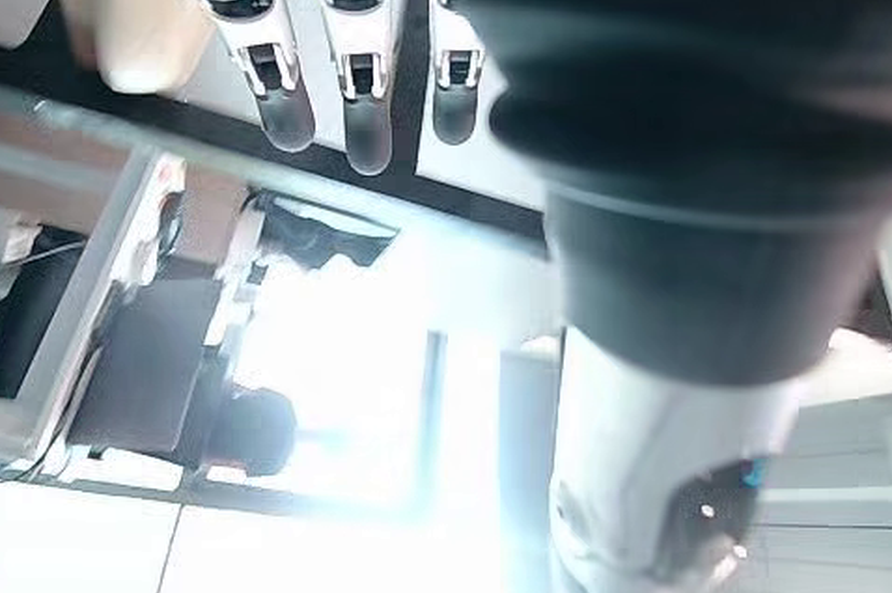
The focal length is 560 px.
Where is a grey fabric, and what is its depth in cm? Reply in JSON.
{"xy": [133, 405], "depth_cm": 95.9}
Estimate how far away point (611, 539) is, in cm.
8.5
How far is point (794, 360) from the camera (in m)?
0.069
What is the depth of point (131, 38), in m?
0.209
